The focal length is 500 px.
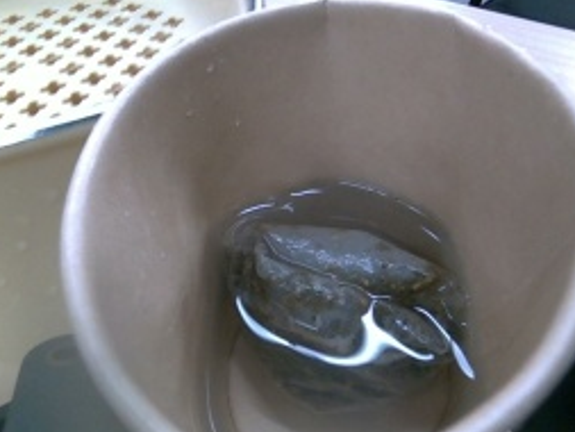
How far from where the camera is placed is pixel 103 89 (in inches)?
6.09

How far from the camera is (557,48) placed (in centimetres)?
36.1

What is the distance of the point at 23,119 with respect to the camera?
0.146 metres

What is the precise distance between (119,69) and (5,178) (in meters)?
0.072

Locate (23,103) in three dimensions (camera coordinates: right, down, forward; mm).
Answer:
(-81, -34, 151)

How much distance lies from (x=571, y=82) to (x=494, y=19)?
0.307 ft

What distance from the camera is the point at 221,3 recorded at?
165mm

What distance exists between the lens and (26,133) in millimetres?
99

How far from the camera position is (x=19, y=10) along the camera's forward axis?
19.3 centimetres

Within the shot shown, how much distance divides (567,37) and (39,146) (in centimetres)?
39.3

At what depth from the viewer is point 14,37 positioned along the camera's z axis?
0.589 ft

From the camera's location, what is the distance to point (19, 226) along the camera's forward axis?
0.112 m

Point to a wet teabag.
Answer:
(339, 289)

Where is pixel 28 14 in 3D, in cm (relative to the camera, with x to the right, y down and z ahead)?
(-10.0, -7.8, 19.2)

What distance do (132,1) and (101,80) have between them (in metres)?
0.056
